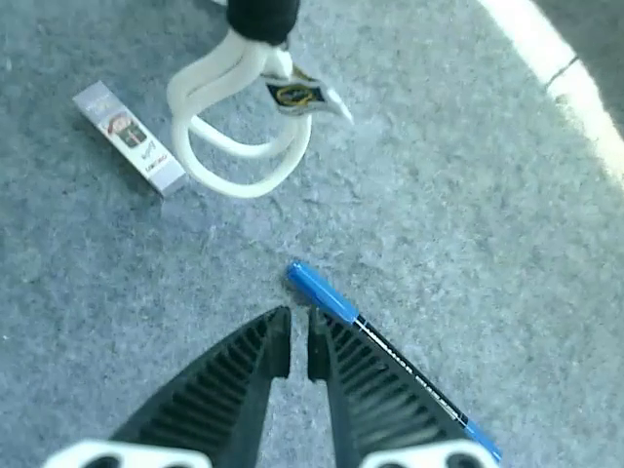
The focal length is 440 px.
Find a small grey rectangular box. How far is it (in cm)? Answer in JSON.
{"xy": [130, 136], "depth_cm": 20.2}
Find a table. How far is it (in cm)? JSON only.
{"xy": [507, 245], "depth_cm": 24.8}
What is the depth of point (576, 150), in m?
0.27
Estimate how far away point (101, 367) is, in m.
0.19
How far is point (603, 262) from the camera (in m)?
0.26
